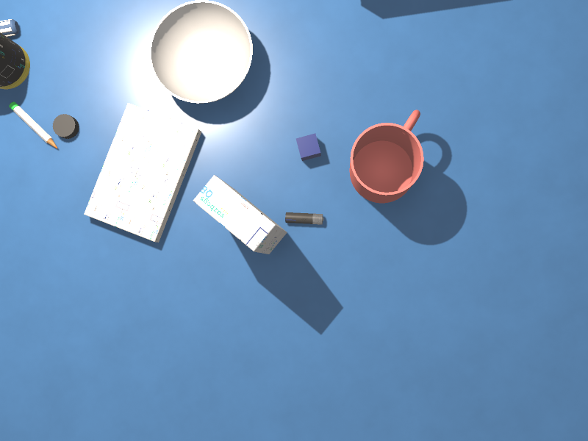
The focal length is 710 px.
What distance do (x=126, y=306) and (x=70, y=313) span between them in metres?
0.078

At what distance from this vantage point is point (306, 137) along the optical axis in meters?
0.942

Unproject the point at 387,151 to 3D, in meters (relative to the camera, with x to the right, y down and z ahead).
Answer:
(0.127, -0.094, 0.956)

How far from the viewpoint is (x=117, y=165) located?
37.88 inches

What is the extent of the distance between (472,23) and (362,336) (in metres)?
0.451

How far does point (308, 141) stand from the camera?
94.1cm

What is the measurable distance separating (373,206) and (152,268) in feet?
1.030

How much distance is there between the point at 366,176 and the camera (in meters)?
0.956

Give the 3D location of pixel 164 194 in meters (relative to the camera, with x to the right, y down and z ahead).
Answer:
(-0.175, -0.035, 0.955)

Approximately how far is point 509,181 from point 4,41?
2.283 ft

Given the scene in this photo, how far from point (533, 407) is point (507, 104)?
0.403 metres

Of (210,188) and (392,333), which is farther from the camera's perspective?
(392,333)

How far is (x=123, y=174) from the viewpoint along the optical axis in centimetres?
96.1

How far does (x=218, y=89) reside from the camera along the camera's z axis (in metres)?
0.971

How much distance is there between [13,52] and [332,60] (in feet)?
1.419

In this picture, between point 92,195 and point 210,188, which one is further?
point 92,195

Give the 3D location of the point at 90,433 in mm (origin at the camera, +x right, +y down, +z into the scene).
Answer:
(-277, 290, 963)

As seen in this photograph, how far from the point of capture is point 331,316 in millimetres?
951

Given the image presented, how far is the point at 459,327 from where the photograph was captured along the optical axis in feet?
3.078

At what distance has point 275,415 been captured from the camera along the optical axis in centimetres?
94.7

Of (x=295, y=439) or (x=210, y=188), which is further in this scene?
(x=295, y=439)
